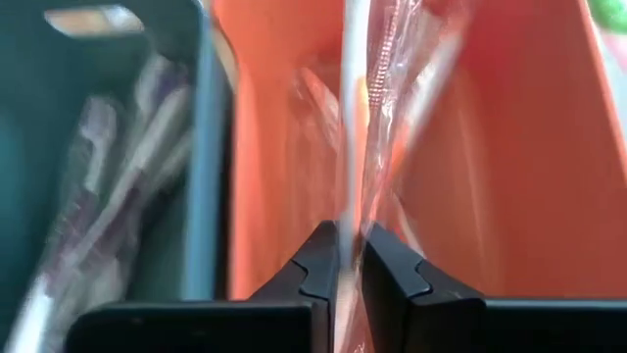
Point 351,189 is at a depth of 8.4cm.
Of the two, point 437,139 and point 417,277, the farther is point 437,139.
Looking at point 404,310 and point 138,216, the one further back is point 138,216.
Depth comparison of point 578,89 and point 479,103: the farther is point 479,103.
